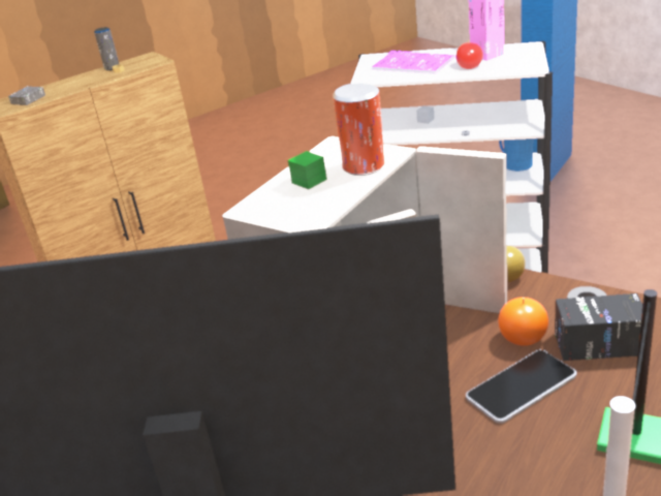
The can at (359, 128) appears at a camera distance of 112.3 centimetres.
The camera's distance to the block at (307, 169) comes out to 113.4 centimetres.
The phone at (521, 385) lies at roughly 115.0 centimetres from the camera.
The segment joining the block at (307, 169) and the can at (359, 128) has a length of 9.5 centimetres.
